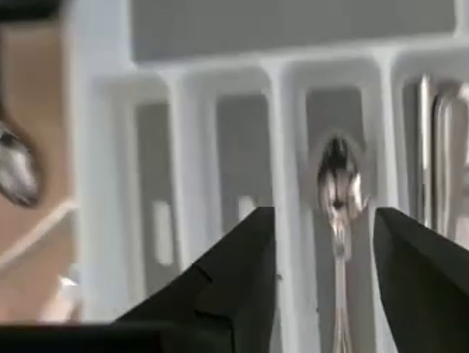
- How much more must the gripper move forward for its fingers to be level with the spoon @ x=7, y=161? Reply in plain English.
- Along the gripper's pointing direction, the spoon @ x=7, y=161 lies ahead of the fingertips by 8.2 inches.
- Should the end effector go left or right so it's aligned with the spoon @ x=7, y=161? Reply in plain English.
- With respect to the fingers, the spoon @ x=7, y=161 is located on the left.
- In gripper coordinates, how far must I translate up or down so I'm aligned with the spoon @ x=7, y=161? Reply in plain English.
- The up/down offset of the spoon @ x=7, y=161 from the tool axis, in gripper coordinates, is 2.5 inches down.
